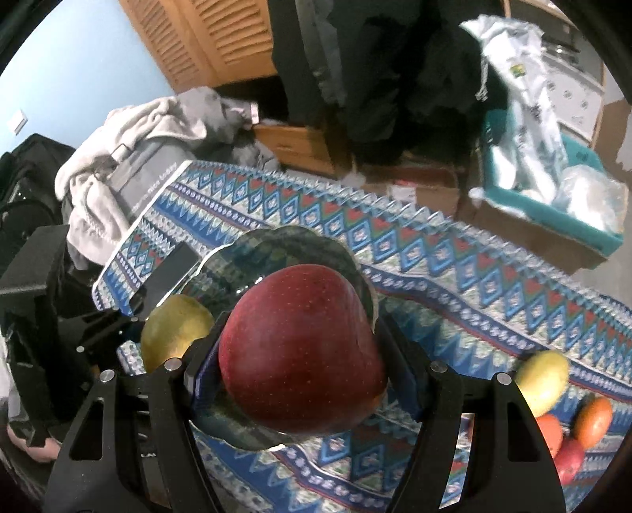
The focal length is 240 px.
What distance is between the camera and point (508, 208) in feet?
0.958

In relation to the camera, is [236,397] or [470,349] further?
[470,349]

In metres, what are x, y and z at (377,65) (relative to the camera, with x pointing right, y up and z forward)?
(0.124, 0.330, 0.316)

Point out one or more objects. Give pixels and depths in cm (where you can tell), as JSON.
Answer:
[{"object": "pear", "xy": [173, 331], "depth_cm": 14.1}, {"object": "small red fruit", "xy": [568, 457]}, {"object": "teal bin", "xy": [553, 205]}]

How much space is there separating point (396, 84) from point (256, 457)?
2.013ft

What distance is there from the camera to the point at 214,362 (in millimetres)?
82

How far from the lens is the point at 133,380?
0.211 feet

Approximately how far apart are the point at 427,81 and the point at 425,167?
29.7 centimetres

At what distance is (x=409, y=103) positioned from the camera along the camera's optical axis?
0.425m

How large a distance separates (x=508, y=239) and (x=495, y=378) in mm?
418

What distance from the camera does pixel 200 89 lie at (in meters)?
0.654

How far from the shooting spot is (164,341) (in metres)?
0.137

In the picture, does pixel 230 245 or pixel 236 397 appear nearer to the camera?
pixel 236 397

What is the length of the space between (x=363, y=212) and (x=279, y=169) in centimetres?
72.1

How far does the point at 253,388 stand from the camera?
0.074 m

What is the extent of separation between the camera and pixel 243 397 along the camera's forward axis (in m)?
0.076

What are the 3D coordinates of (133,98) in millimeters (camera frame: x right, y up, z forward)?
(-790, 718, 731)

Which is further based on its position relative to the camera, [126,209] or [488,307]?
[126,209]
